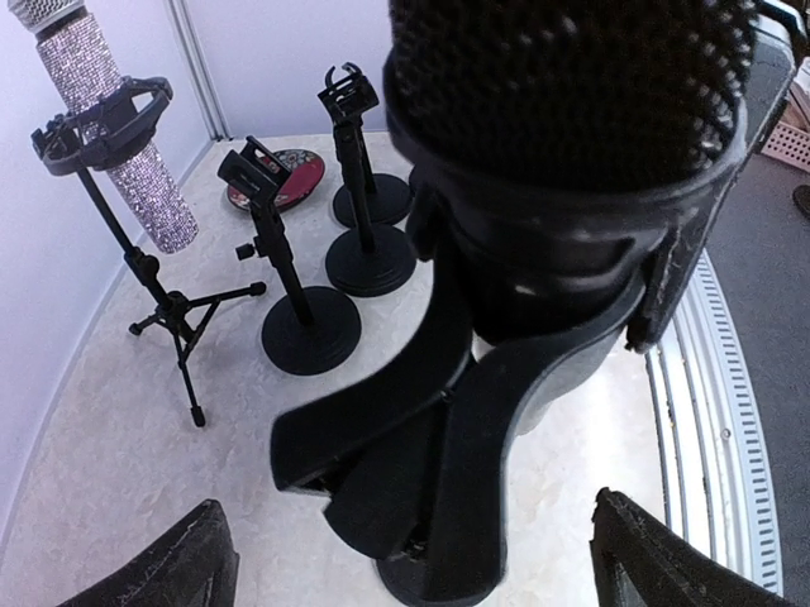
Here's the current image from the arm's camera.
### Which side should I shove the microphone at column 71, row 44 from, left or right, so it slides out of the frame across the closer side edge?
right

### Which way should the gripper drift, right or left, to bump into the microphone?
left

